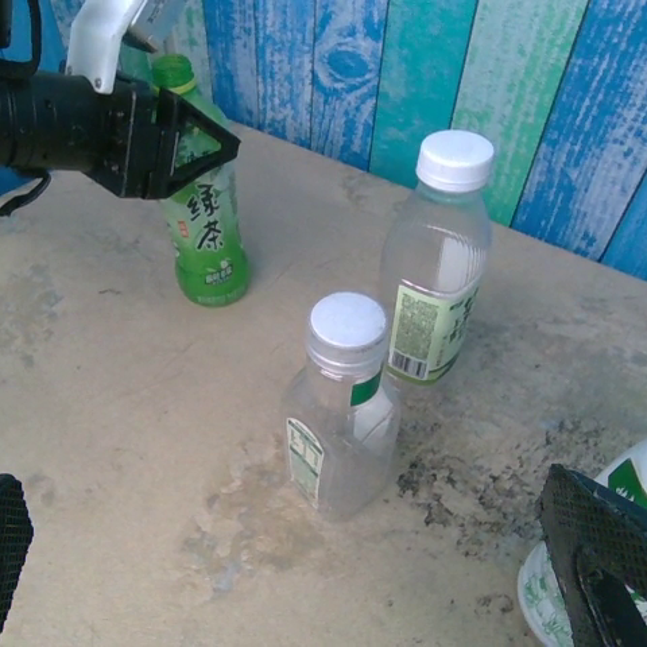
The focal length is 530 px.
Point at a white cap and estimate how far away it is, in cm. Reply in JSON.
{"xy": [456, 158], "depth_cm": 28.0}
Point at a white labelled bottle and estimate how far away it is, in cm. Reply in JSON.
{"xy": [343, 410], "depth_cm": 27.7}
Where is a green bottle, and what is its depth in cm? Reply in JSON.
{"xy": [213, 270], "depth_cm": 45.3}
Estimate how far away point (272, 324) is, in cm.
47.8
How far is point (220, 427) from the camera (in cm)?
40.5
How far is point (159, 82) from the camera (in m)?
0.354
